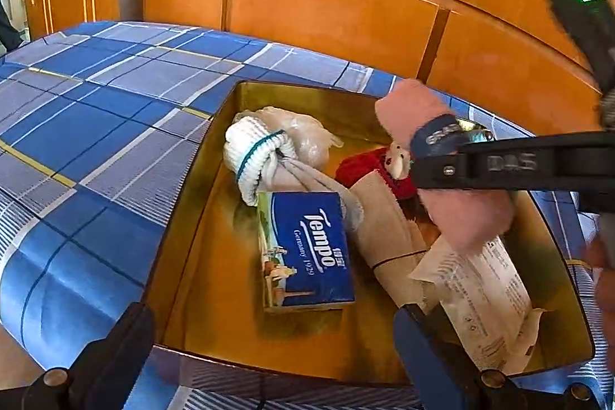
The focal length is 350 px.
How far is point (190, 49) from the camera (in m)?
0.506
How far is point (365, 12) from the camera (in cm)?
48.9
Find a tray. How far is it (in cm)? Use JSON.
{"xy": [203, 293], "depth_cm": 21.0}
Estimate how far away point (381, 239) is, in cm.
22.0
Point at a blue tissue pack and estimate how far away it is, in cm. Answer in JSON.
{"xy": [305, 265], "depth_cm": 19.4}
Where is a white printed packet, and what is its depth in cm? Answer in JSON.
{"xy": [483, 293], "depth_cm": 18.5}
